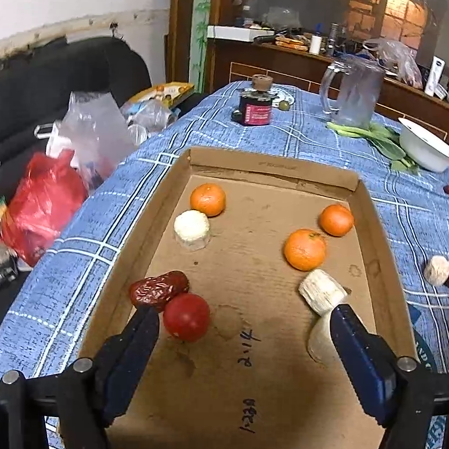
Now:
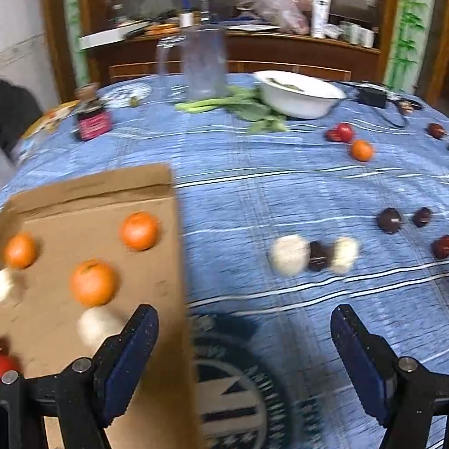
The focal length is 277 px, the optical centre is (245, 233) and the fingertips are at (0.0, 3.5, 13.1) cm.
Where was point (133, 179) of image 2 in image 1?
[325, 175]
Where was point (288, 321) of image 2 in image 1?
[435, 315]
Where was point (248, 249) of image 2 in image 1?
[407, 259]
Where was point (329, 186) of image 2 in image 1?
out of view
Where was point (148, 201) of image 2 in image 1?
[329, 198]
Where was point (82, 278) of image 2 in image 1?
[307, 242]
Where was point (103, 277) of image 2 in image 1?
[323, 247]
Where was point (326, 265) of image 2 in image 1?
out of view
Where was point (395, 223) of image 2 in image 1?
out of view
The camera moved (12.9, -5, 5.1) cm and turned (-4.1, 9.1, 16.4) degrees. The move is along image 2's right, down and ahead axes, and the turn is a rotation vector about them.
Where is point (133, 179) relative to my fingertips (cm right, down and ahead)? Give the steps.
Match in image 1: (325, 175)
Lens distortion: too large to triangulate
Depth ≈ 25.5 cm
Right of the camera ≈ -11.1 cm
Down from the camera ≈ -5.4 cm
From the fingertips = (right, down, depth) - fingertips = (-11.1, -5.4, 25.5) - (0.0, 3.5, 13.1) = (-11.1, -8.9, 12.4) cm
Between the fingers? no
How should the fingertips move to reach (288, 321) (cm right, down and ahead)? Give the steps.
Match in image 1: (435, 315)
Lens distortion: too large to triangulate
Depth ≈ 19.2 cm
Right of the camera ≈ 3.1 cm
Down from the camera ≈ 6.3 cm
From the fingertips = (right, down, depth) - fingertips = (3.1, 6.3, 19.2) - (0.0, 3.5, 13.1) = (3.1, 2.8, 6.1) cm
Between the fingers? no
